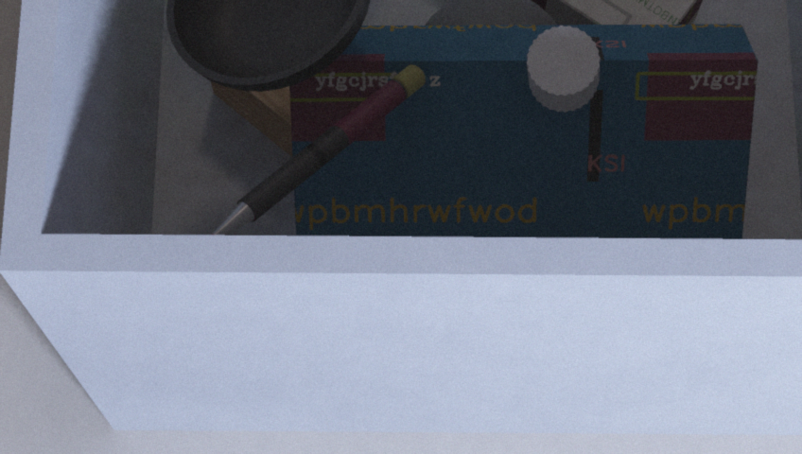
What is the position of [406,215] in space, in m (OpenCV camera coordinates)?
(0.002, -0.005, 0.671)

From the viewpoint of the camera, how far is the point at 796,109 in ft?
2.444

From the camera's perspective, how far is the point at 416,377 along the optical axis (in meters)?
0.617

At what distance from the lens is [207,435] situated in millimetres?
704

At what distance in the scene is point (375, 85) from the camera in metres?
0.646

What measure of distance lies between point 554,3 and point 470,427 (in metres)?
0.184

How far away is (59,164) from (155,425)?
0.196 m

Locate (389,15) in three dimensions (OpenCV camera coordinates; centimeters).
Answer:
(-0.5, -9.4, 76.3)

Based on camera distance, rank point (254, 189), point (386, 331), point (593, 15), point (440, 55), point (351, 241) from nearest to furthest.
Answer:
point (351, 241) → point (386, 331) → point (254, 189) → point (440, 55) → point (593, 15)

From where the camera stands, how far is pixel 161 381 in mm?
624

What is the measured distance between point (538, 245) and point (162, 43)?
308mm

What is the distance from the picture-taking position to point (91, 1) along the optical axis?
0.580 metres

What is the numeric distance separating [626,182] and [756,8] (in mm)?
148

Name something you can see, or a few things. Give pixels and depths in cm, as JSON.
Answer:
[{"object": "pen", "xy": [322, 149], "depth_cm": 61.0}]

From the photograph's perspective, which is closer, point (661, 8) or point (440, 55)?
point (440, 55)

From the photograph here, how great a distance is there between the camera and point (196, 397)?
0.649m

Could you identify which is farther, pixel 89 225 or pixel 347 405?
pixel 347 405

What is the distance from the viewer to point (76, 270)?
1.630 ft
